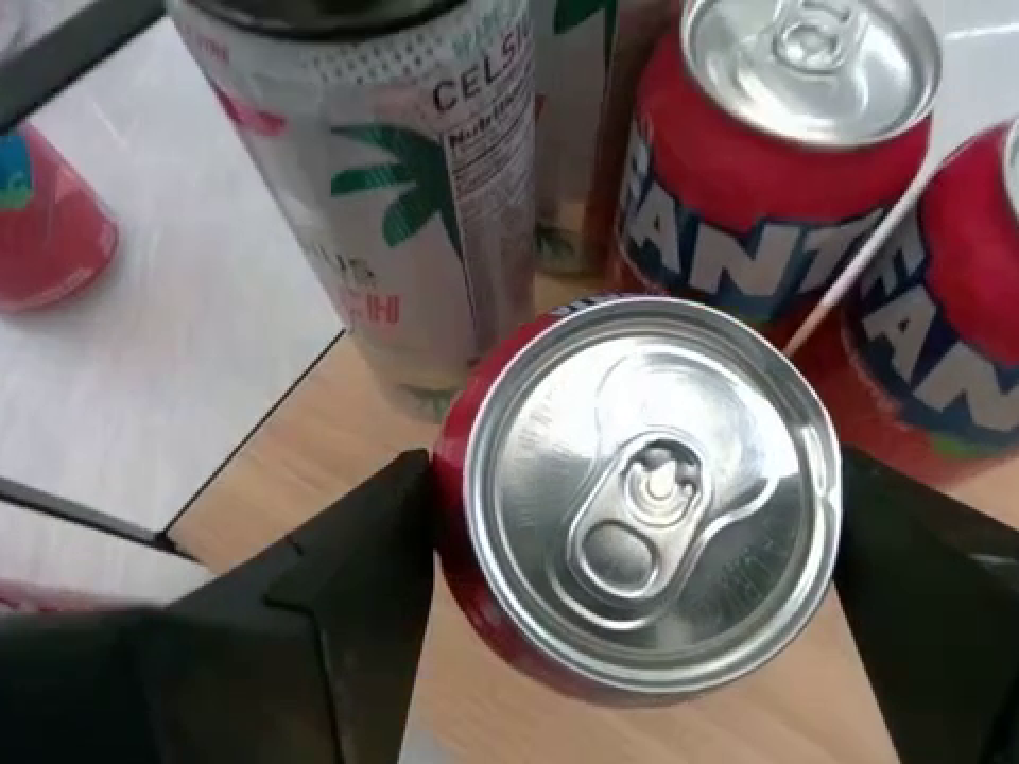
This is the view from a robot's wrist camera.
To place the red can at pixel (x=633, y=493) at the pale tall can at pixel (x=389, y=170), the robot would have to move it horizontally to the left in the image.
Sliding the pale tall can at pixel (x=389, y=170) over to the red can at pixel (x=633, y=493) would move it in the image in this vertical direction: down.
